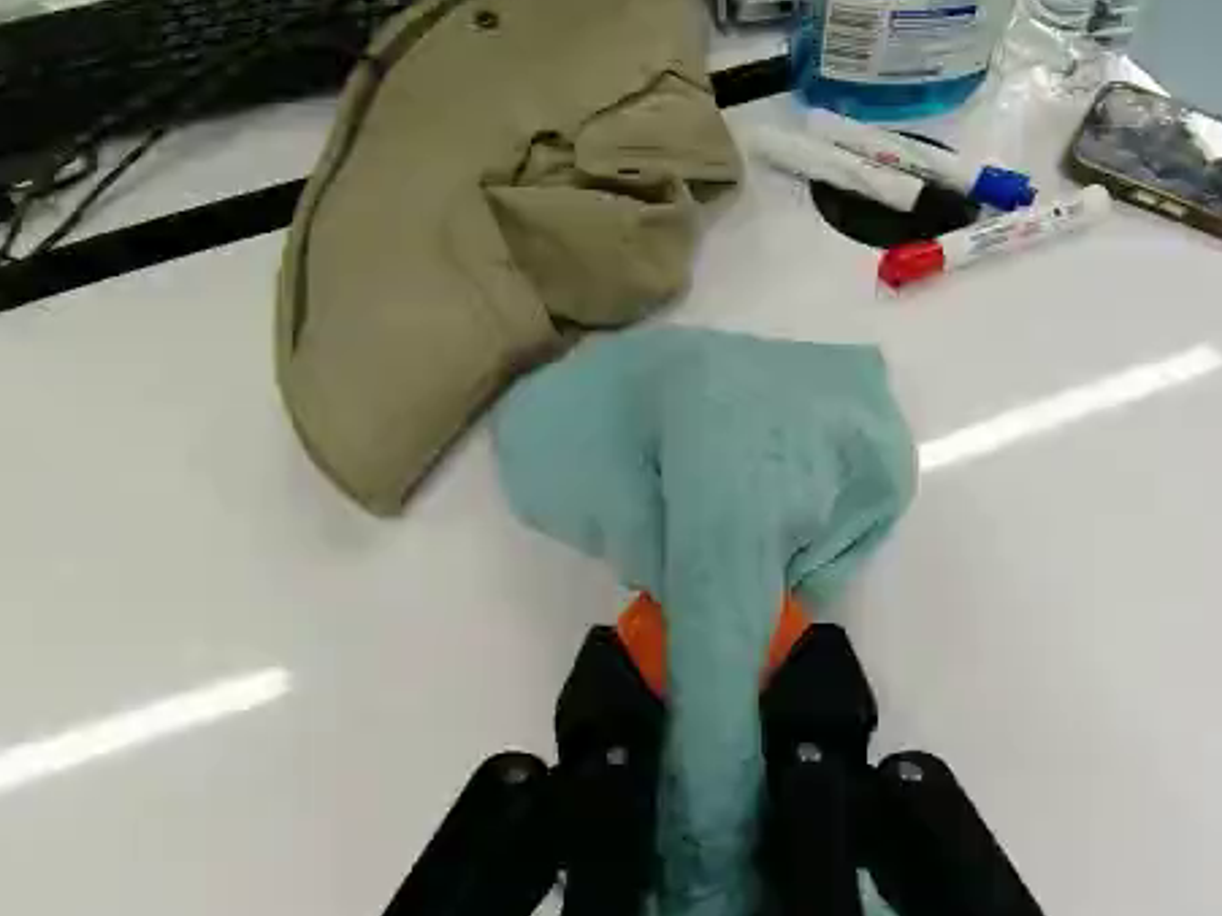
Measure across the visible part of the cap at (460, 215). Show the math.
True size ≈ 28.4 cm
Endpoints: (274, 358), (709, 26)
Apparent size = sqrt((709 - 274)^2 + (358 - 26)^2) = 547 px
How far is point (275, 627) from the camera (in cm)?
24.3
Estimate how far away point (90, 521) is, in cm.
26.2
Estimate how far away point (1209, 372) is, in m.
0.289
